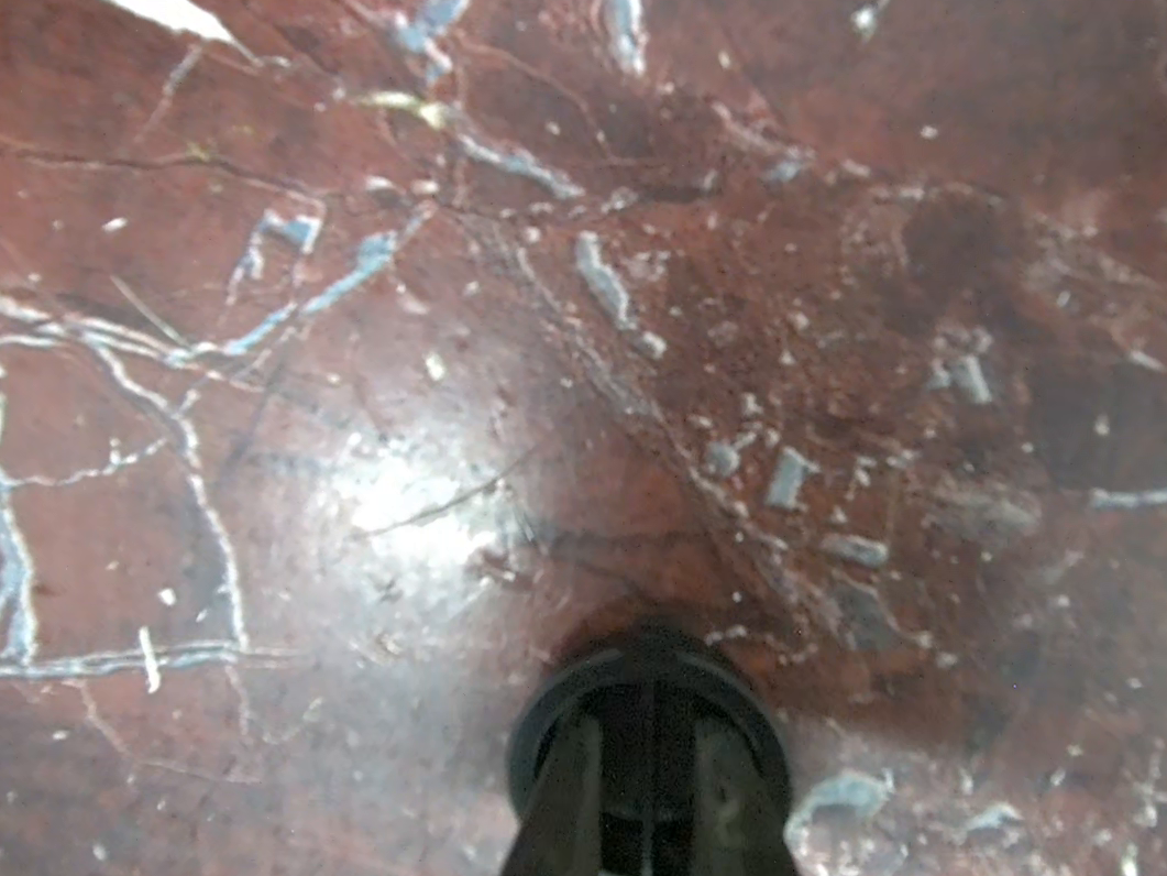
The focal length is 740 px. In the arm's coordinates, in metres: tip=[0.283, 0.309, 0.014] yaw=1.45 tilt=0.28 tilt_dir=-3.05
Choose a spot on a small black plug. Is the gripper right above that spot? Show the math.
Small black plug: pixel (651, 691)
Where the gripper would land: (647, 754)
Gap right in the image ≈ 0.001 m
Gap up in the image ≈ 0.008 m
Image right, in the arm's axes = (cos(yaw), sin(yaw)) = (cos(1.45), sin(1.45)) = (0.121, 0.993)
Image up, in the arm's axes = (-sin(yaw), cos(yaw)) = (-0.993, 0.121)
Move = gap right × image right + gap up × image up = 0.001 × (0.121, 0.993) + 0.008 × (-0.993, 0.121) = (-0.008, 0.002) m
Goal = tip + move = (0.283, 0.309) + (-0.008, 0.002) = (0.275, 0.311) m
Distance to move = √((-0.008)² + 0.002²) = 0.008 m
Lined up (within 0.02 m)? 0.008 < 0.02, so yes
